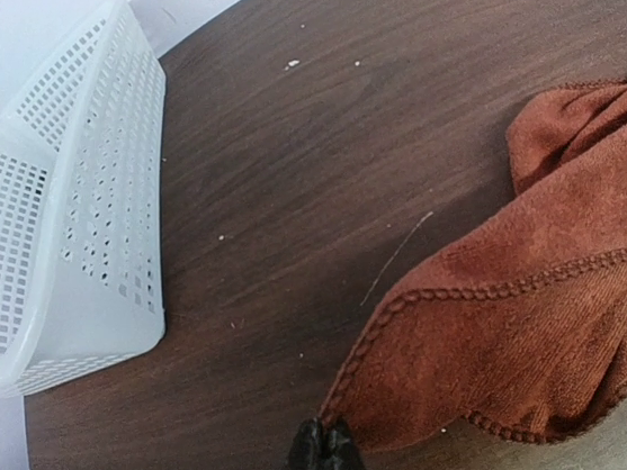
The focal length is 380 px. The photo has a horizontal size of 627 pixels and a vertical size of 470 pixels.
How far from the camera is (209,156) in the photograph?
262 mm

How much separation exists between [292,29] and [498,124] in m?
0.197

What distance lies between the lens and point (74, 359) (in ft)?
0.519

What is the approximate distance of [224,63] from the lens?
310mm

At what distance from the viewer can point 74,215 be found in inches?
5.81

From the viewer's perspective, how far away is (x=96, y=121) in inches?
6.97

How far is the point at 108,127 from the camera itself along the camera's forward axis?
0.647 feet

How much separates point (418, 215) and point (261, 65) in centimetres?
18.9

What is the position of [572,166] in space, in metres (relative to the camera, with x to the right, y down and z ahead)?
(0.103, -0.028, 0.126)

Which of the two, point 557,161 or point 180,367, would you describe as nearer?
point 557,161

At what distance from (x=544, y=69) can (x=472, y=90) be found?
0.047 metres

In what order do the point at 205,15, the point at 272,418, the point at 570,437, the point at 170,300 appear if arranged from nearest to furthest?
the point at 570,437 < the point at 272,418 < the point at 170,300 < the point at 205,15

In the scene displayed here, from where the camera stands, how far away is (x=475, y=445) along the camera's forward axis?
124 millimetres

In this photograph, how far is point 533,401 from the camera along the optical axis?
0.376 feet

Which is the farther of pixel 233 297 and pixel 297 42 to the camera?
pixel 297 42

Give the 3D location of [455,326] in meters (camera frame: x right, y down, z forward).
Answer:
(0.047, 0.031, 0.118)

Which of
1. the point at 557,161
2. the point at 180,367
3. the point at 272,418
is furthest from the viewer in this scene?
the point at 180,367

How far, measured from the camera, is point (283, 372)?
0.570 feet

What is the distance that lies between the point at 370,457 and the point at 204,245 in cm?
15.5

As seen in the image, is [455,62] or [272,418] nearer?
[272,418]

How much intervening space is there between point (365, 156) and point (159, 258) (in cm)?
14.3

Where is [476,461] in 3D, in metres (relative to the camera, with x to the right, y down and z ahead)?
(0.064, 0.089, 0.121)

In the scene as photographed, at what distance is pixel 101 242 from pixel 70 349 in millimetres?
54
